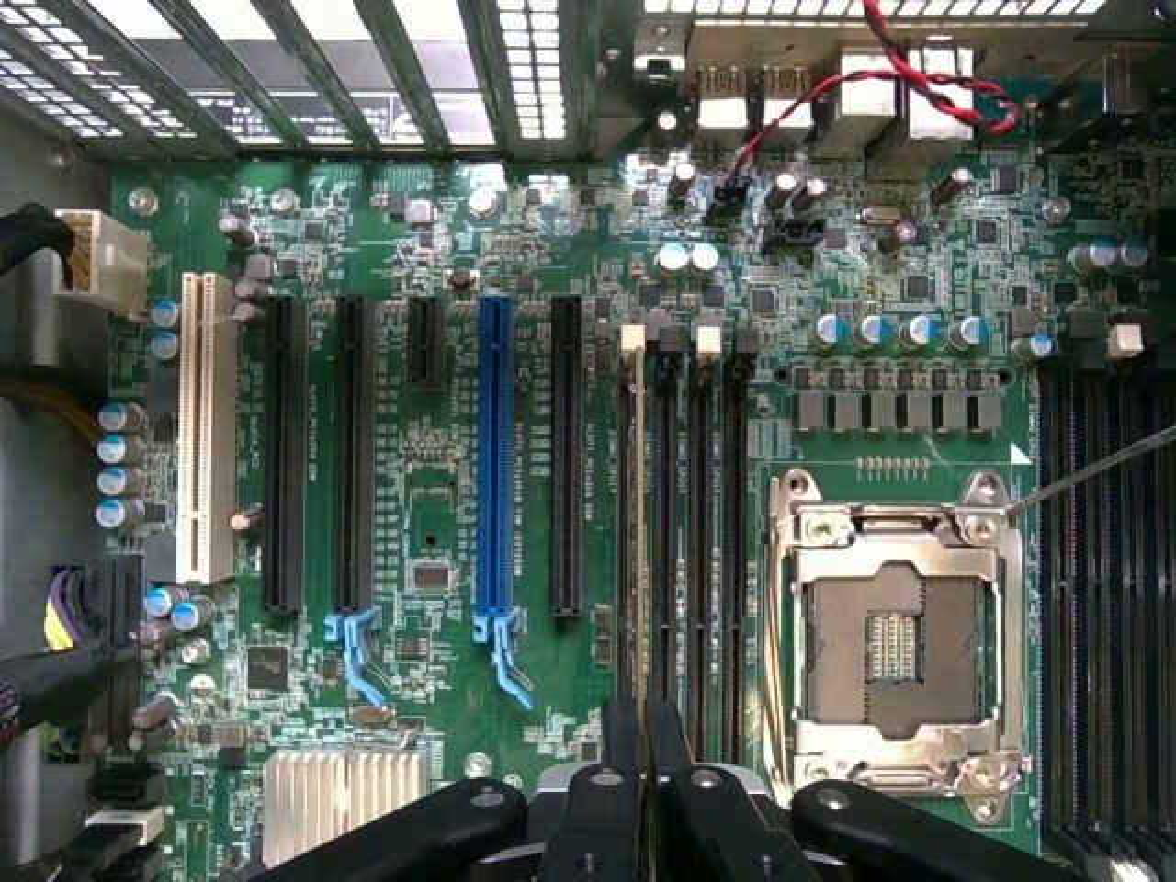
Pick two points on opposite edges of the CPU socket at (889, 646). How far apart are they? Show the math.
Physical size ~ 7.8 cm
Endpoints: (765, 645), (1023, 648)
Size in pixels = sqrt((1023 - 765)**2 + (648 - 645)**2) = 258 px
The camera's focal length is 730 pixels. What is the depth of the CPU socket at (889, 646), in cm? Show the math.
Depth = focal length * physical size / size in pixels = 730 * 7.8 / 258 = 22.1 cm
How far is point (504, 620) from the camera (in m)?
0.200
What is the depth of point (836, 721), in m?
0.208
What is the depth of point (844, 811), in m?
0.100
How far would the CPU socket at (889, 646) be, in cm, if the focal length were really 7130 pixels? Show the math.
Depth = focal length * physical size / size in pixels = 7130 * 7.8 / 258 = 215.6 cm
